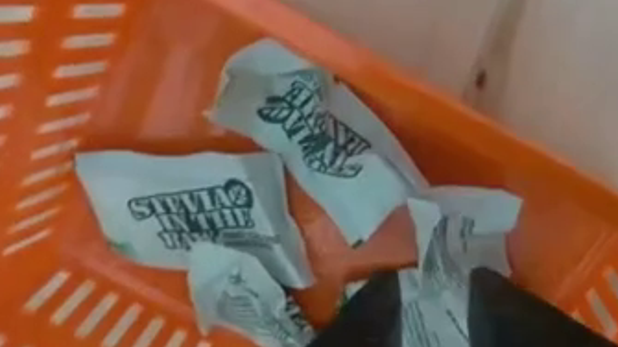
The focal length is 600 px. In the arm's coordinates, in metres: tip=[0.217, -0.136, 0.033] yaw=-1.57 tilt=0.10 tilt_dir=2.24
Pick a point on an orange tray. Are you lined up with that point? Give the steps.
Orange tray: pixel (56, 28)
Spot straight below the gripper: (428, 215)
Offset right in the image ≈ -0.074 m
Offset up in the image ≈ 0.042 m
Image right, in the arm's axes = (cos(yaw), sin(yaw)) = (cos(-1.57), sin(-1.57)) = (0.001, -1.000)
Image up, in the arm's axes = (-sin(yaw), cos(yaw)) = (1.000, 0.001)
Move = offset right × image right + offset up × image up = -0.074 × (0.001, -1.000) + 0.042 × (1.000, 0.001) = (0.042, 0.074) m
Target = tip + move = (0.217, -0.136) + (0.042, 0.074) = (0.259, -0.062) m
Length of the move = √(0.042² + 0.074²) = 0.085 m
Lined up (within 0.02 m)? 0.085 ≥ 0.02, so no
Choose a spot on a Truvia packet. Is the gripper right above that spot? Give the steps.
Truvia packet: pixel (170, 202)
Spot straight below the gripper: (428, 215)
Offset right in the image ≈ -0.063 m
Offset up in the image ≈ -0.001 m
Image right, in the arm's axes = (cos(yaw), sin(yaw)) = (cos(-1.57), sin(-1.57)) = (0.001, -1.000)
Image up, in the arm's axes = (-sin(yaw), cos(yaw)) = (1.000, 0.001)
Move = offset right × image right + offset up × image up = -0.063 × (0.001, -1.000) + (-0.001) × (1.000, 0.001) = (-0.001, 0.063) m
Target = tip + move = (0.217, -0.136) + (-0.001, 0.063) = (0.216, -0.073) m
Length of the move = √((-0.001)² + 0.063²) = 0.063 m
Lined up (within 0.02 m)? 0.063 ≥ 0.02, so no
